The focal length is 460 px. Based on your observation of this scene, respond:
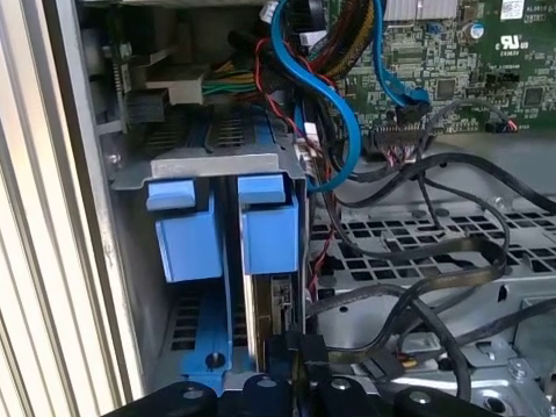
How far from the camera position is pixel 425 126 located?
0.978 feet

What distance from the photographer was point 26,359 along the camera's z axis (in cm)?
37.2

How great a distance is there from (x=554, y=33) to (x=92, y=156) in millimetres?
282

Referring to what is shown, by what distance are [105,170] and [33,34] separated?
19.0 centimetres

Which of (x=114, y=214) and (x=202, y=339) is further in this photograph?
(x=202, y=339)

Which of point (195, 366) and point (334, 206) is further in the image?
point (334, 206)

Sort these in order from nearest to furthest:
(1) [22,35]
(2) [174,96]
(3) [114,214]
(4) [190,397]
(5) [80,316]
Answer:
1. (4) [190,397]
2. (3) [114,214]
3. (2) [174,96]
4. (1) [22,35]
5. (5) [80,316]

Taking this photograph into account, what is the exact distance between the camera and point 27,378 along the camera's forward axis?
379mm

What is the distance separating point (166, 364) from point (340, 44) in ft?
0.590

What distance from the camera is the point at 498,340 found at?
0.891 feet

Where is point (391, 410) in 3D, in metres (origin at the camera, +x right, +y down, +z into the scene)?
(0.025, 0.044, 0.101)

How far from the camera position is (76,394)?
392mm

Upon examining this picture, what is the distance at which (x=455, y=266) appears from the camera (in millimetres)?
268

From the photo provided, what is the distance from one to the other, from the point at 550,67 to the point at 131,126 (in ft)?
0.864

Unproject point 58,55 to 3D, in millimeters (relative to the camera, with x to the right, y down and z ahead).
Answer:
(-64, -44, 129)

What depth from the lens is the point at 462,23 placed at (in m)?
0.277

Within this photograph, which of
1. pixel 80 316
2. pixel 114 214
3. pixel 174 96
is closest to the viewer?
pixel 114 214

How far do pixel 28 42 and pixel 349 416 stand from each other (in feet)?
0.960

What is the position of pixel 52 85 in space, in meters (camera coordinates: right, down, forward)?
(-0.148, -0.081, 0.293)

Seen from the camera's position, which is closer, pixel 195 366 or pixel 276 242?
pixel 276 242

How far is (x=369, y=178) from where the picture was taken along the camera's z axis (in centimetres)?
30.2

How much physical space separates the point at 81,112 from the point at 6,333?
310mm

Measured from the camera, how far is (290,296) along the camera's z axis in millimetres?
186
